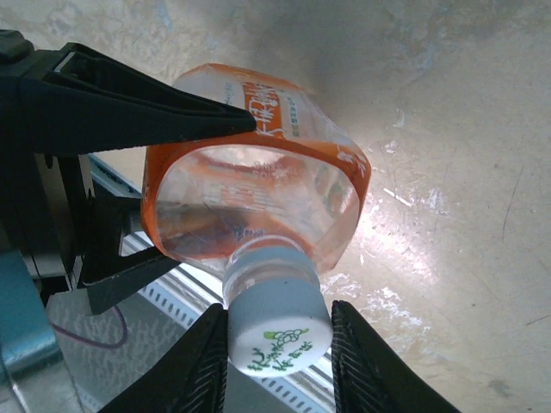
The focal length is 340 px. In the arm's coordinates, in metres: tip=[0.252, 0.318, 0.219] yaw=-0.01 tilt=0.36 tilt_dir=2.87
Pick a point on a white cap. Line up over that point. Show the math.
White cap: at (280, 323)
Spot straight below the gripper: (280, 319)
Error right in the image ≈ 0.003 m
Error up in the image ≈ 0.007 m
Image right, in the arm's axes = (cos(yaw), sin(yaw)) = (cos(-0.01), sin(-0.01)) = (1.000, -0.010)
Image up, in the arm's axes = (-sin(yaw), cos(yaw)) = (0.010, 1.000)
Move = error right × image right + error up × image up = 0.003 × (1.000, -0.010) + 0.007 × (0.010, 1.000) = (0.003, 0.007) m
Goal = tip + move = (0.252, 0.318) + (0.003, 0.007) = (0.255, 0.325) m
Distance to move = √(0.003² + 0.007²) = 0.008 m
Lined up already (within 0.02 m)? 0.008 < 0.02, so yes
